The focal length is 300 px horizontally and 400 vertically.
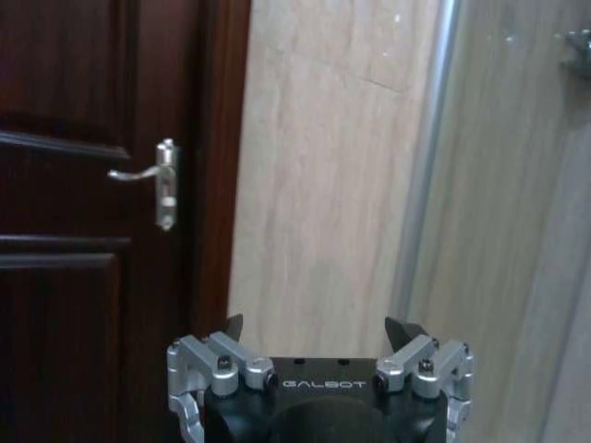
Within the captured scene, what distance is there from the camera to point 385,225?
0.851 meters

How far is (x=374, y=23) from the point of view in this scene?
723 millimetres

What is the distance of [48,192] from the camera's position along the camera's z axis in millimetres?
548

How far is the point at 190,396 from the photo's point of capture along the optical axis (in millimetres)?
150

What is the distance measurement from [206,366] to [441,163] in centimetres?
76.0

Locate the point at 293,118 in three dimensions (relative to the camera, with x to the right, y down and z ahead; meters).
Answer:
(-0.015, -0.176, 0.660)

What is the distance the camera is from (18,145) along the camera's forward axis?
0.518 metres

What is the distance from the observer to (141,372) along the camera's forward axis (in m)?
0.682

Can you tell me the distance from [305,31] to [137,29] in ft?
1.097

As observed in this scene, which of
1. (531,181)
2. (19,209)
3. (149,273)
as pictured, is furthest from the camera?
(531,181)

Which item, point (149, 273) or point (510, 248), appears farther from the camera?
point (510, 248)

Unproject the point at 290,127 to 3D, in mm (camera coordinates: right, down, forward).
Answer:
(-21, -161, 661)

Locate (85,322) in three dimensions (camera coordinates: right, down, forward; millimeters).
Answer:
(-444, 153, 612)

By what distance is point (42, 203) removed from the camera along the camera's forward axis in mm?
547

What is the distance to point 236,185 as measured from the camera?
23.57 inches

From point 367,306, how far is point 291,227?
32.7cm

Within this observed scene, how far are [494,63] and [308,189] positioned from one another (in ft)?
1.609

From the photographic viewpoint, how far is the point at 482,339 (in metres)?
0.772

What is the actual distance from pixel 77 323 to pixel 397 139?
0.825m

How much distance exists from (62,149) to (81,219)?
102 mm

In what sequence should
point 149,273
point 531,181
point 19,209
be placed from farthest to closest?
point 531,181
point 149,273
point 19,209

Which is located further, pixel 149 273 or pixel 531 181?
pixel 531 181

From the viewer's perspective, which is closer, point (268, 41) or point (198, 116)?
point (198, 116)
